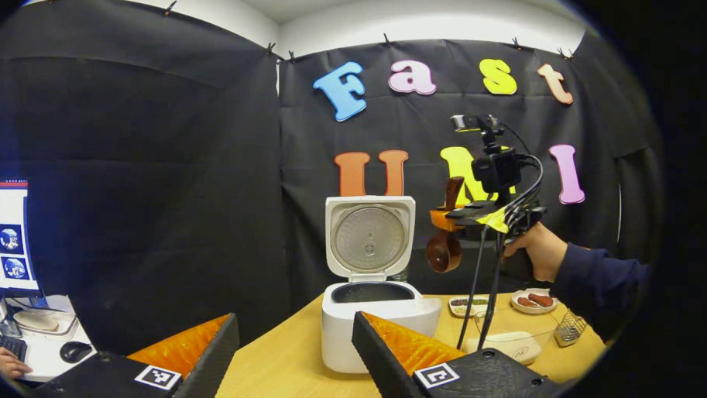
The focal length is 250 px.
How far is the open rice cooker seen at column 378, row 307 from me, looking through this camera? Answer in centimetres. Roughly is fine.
39 centimetres.

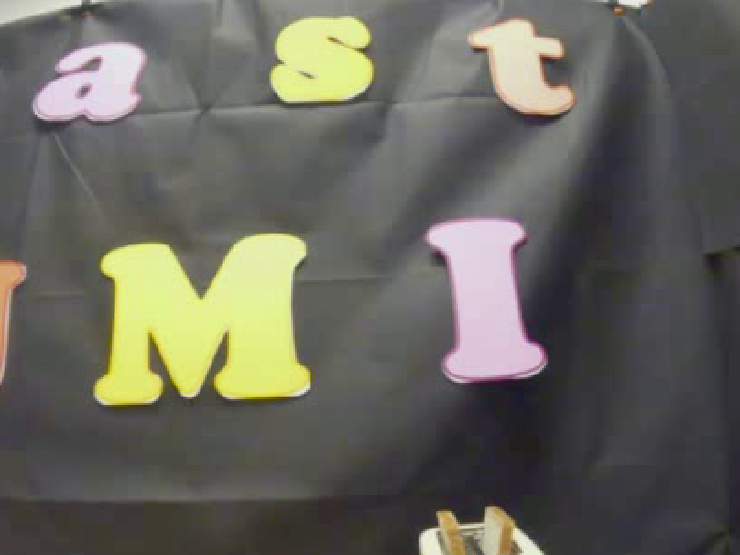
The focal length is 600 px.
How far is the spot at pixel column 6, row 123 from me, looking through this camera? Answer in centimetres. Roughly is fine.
103 centimetres.

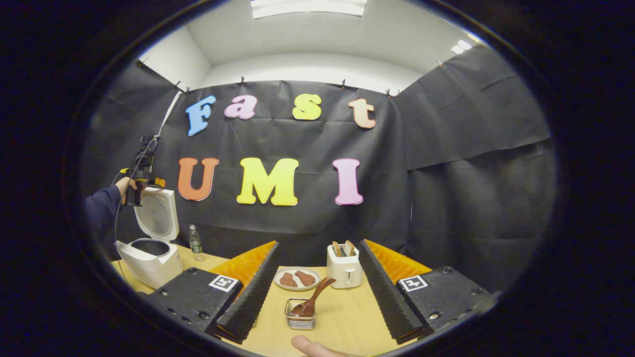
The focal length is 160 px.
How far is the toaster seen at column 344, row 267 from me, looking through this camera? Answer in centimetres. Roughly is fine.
49 centimetres.

